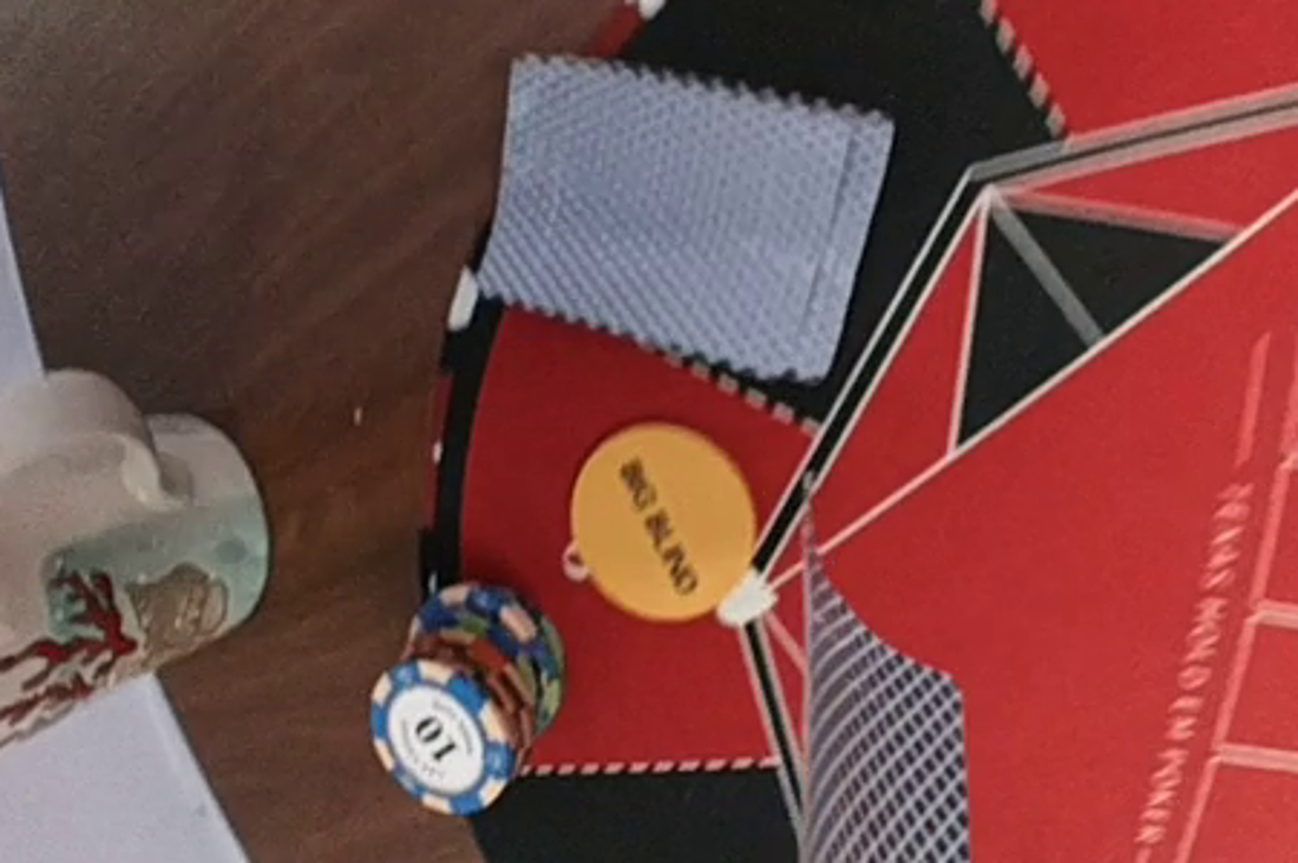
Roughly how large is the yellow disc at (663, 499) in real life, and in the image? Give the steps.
True size ≈ 4.9 cm
Edge pixels: (663, 424), (663, 619)
Size in the image = 619 − 424 = 195 px
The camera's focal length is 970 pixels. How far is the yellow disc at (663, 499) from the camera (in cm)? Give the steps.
Depth = focal length × true size / size in the image = 970 × 4.9 / 195 = 24.4 cm
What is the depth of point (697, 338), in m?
0.224
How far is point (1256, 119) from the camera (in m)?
0.190
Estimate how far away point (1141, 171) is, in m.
0.199
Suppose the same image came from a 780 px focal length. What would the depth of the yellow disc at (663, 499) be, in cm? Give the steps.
Depth = focal length × true size / size in the image = 780 × 4.9 / 195 = 19.6 cm
